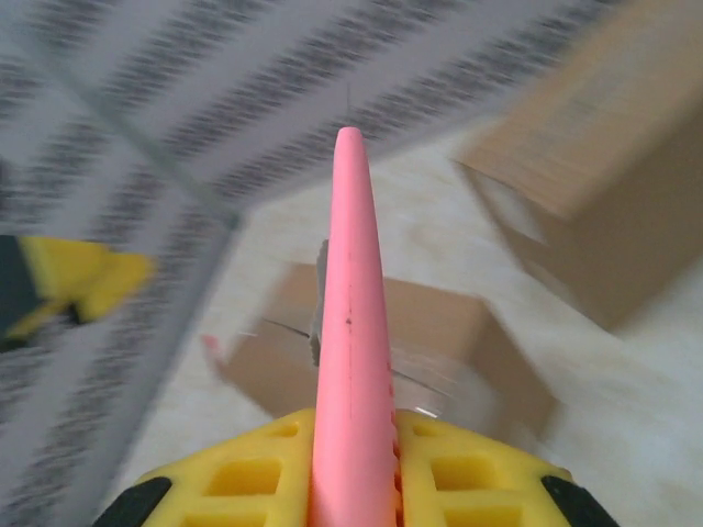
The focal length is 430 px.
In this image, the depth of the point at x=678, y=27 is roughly 31.1 centimetres.
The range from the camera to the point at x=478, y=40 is 58.5 centimetres.
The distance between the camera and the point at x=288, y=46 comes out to 66.6 centimetres.
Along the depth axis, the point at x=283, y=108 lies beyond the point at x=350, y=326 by 68.0 centimetres.
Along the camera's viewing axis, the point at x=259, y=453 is 7.2 centimetres out.
